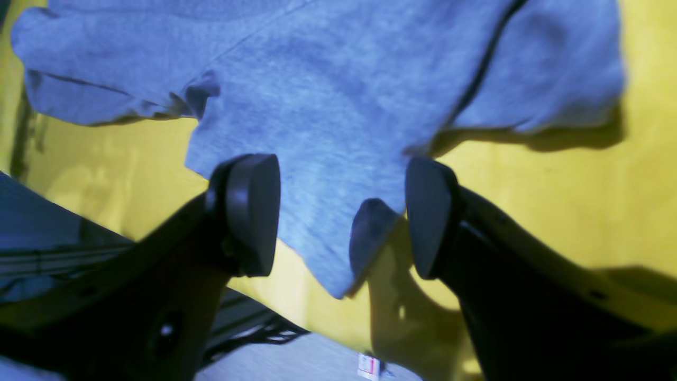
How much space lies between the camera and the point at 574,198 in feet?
0.436

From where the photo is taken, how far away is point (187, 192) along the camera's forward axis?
25.0 cm

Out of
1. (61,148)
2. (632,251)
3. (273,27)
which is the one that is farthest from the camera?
(61,148)

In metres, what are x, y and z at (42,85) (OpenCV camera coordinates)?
(-0.346, -0.123, 0.331)

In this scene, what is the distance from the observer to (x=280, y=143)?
20.2cm

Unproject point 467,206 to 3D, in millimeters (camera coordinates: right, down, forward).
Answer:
(35, 4, 80)

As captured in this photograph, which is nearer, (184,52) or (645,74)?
(645,74)

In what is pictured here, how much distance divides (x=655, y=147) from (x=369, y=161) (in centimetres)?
12.8

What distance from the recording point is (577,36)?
12.0 cm

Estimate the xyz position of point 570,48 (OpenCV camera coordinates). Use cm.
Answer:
(9.8, -6.0, 12.1)

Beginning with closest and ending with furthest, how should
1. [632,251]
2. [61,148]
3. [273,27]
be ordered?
[632,251] → [273,27] → [61,148]

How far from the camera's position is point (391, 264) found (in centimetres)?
16.9

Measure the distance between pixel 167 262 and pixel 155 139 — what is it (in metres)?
0.261

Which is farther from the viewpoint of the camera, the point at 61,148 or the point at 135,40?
the point at 61,148

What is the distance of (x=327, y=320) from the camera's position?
185 millimetres

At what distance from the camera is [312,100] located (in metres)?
0.188

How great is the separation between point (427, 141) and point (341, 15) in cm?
8.8

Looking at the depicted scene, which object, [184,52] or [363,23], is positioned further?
[184,52]

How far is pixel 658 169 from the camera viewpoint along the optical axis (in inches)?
4.76

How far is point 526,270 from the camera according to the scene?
5.9cm

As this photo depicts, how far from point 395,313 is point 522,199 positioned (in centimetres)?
9.1

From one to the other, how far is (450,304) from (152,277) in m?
0.141
